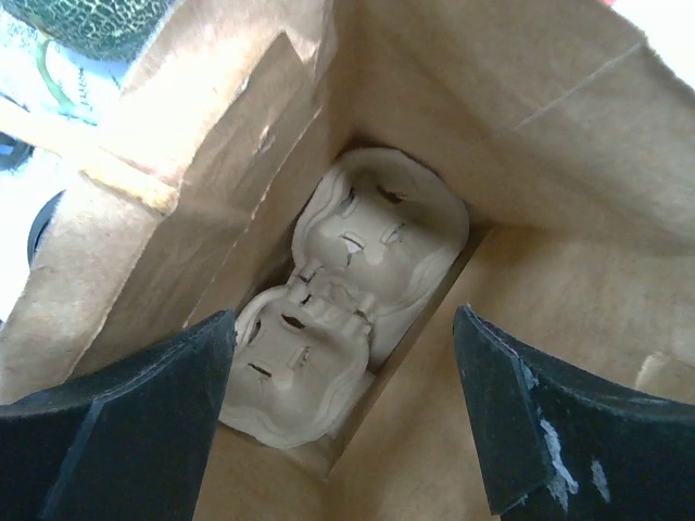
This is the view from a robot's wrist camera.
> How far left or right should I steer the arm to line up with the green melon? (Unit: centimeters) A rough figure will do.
15 cm to the left.
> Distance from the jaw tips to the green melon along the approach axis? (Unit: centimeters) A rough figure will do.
20 cm.
